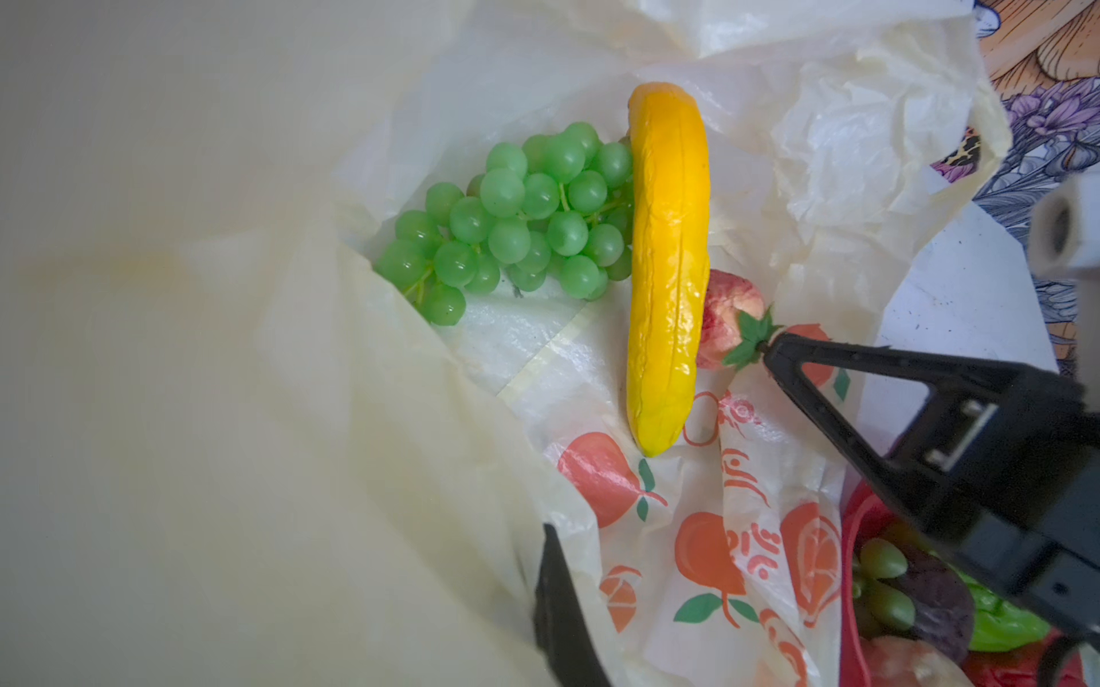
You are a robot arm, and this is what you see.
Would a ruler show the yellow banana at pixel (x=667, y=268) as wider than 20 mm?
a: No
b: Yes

b

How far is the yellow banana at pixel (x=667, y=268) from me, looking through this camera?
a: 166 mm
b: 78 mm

a

